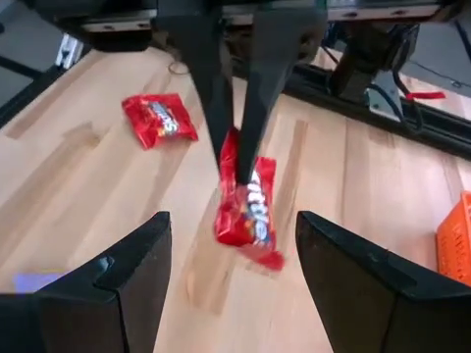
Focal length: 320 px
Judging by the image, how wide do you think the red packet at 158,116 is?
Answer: About 6.9 centimetres, judging by the image.
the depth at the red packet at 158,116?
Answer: I'd say 37.1 centimetres.
